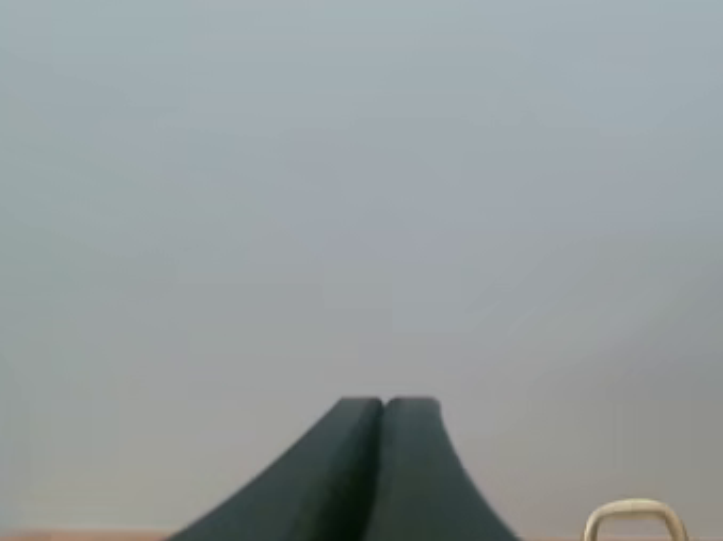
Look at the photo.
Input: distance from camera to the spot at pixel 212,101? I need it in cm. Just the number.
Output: 48.7
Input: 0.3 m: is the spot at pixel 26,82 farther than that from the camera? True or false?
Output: True.
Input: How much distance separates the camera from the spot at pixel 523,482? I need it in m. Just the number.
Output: 0.535
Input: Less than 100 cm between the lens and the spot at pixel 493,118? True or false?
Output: True.
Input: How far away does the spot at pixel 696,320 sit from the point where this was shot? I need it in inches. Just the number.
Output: 19.0
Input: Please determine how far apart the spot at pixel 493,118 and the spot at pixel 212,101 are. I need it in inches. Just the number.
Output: 6.4
